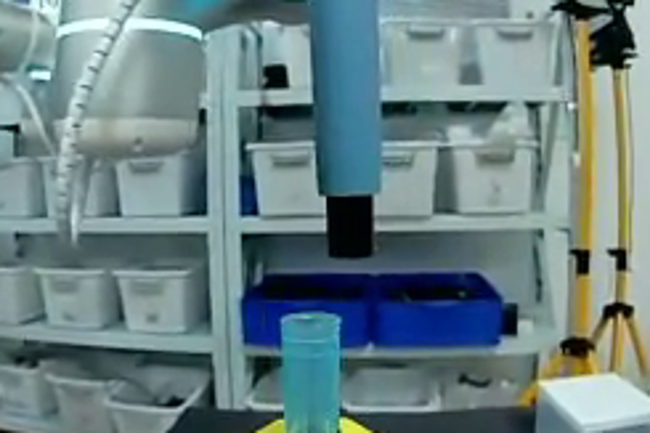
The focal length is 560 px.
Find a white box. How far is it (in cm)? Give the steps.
Position in the image: (165, 293)
Opposite edges: (158, 264), (168, 333)
Size in pixels = sqrt((168 - 158)**2 + (333 - 264)**2) = 70 px
Actual size ~ 25.1 cm
Depth = focal length * actual size / size in pixels = 560 * 25.1 / 70 = 200.8 cm
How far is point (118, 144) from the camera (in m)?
0.326
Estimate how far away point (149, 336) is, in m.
1.901
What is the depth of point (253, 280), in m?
2.198
